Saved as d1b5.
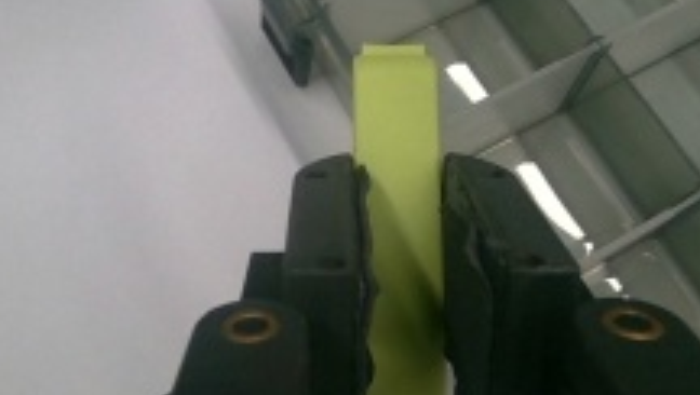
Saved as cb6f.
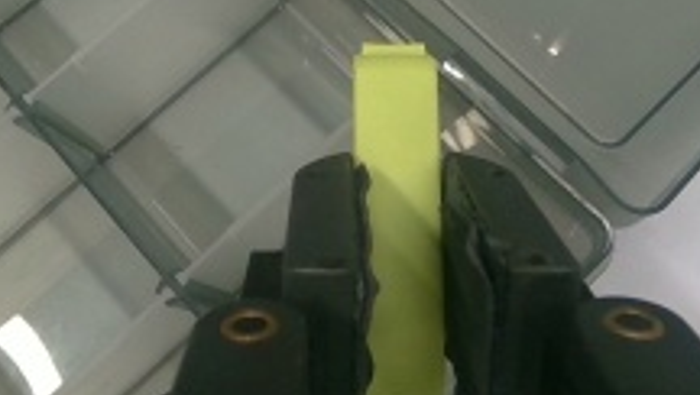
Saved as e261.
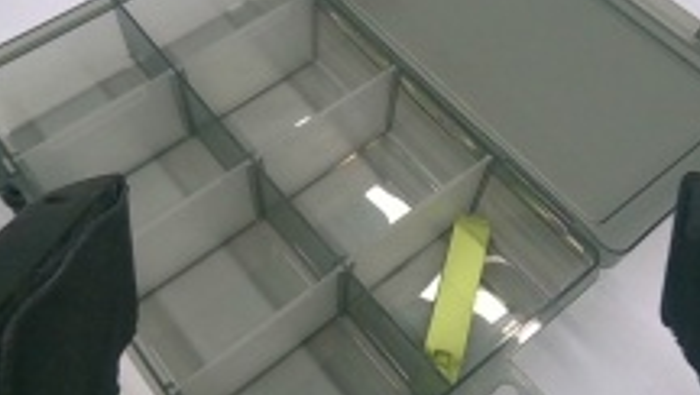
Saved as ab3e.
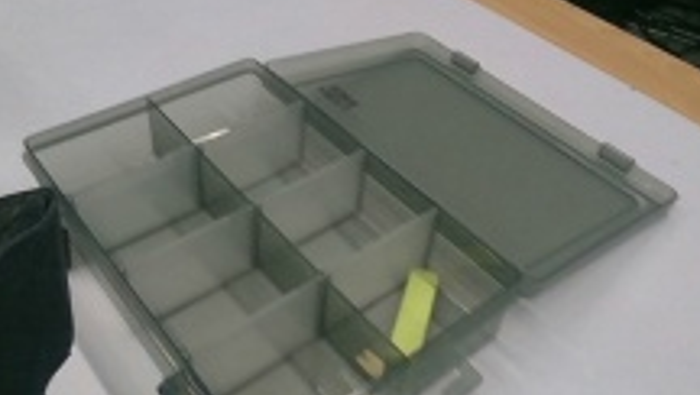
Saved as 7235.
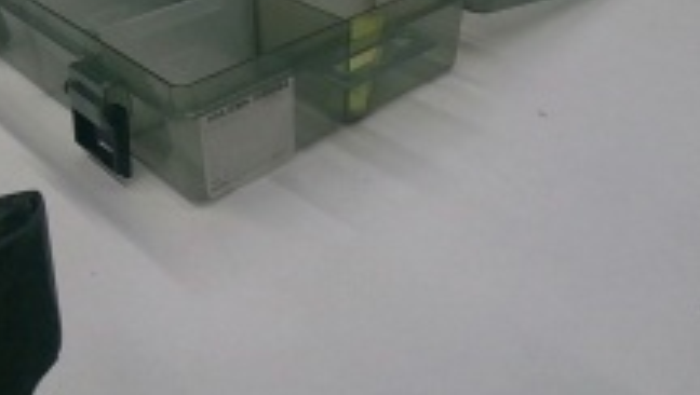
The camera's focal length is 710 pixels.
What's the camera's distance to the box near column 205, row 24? ~24cm
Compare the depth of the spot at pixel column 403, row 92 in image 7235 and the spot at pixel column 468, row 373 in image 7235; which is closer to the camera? the spot at pixel column 468, row 373 in image 7235
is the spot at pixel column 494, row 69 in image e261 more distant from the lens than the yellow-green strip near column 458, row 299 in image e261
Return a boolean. true
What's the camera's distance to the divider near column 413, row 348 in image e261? ~21cm
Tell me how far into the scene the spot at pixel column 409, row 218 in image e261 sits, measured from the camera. ~23cm
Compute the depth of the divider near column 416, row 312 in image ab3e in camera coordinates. ~31cm
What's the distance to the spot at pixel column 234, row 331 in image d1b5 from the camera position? ~6cm
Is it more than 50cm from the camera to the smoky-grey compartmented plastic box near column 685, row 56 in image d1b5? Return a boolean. false
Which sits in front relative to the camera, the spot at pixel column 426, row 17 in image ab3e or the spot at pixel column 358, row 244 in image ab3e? the spot at pixel column 358, row 244 in image ab3e
